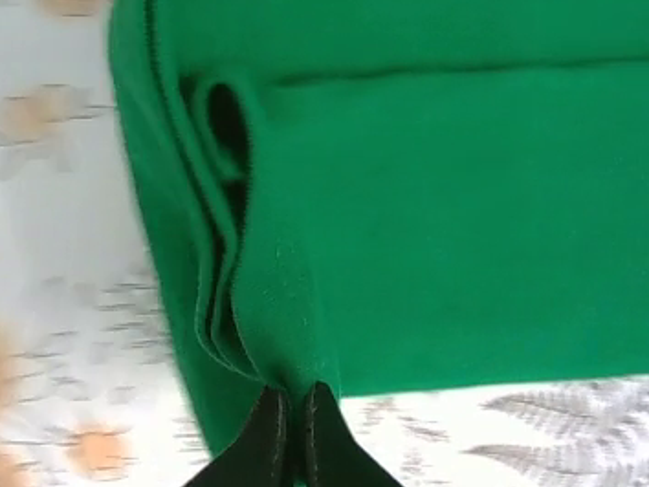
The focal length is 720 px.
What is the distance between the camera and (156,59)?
0.602ft

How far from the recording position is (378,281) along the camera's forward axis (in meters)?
0.227

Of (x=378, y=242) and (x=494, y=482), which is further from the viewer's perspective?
(x=494, y=482)

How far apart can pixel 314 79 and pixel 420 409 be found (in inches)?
4.54

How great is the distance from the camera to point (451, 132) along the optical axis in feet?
0.730

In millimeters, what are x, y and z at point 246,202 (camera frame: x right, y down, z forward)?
(-20, -10, 184)

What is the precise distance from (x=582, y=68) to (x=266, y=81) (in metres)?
0.098

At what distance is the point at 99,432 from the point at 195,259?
0.227 ft

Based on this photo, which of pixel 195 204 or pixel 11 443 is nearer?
pixel 195 204

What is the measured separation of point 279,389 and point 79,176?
0.102 metres

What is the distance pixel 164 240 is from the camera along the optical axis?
208 mm

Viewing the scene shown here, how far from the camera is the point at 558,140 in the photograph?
23.0 cm

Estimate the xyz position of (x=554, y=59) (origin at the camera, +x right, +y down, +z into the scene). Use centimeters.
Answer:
(7.0, -5.6, 22.6)

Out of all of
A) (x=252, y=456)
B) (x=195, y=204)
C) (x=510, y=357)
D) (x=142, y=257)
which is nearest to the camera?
(x=252, y=456)

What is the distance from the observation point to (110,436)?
0.732 ft

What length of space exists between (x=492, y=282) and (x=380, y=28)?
0.286 feet

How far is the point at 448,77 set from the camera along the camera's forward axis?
218 millimetres

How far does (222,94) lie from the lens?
200 mm

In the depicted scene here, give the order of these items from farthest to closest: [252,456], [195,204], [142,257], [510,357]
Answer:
[510,357] → [142,257] → [195,204] → [252,456]

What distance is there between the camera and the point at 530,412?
0.256 meters

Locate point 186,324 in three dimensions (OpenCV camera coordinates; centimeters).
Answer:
(-4.1, 2.4, 21.2)

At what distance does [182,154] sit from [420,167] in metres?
0.076

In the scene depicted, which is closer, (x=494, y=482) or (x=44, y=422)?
(x=44, y=422)
